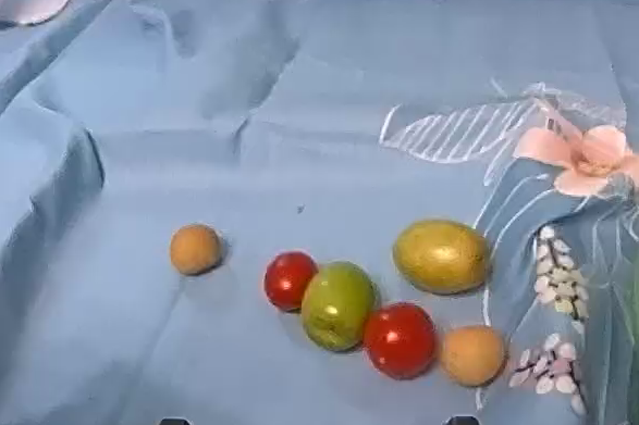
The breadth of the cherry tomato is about three centimetres.
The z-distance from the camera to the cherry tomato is twenty-seven centimetres.
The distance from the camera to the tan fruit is twenty-seven centimetres.
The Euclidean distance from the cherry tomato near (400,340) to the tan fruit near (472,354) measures three centimetres.
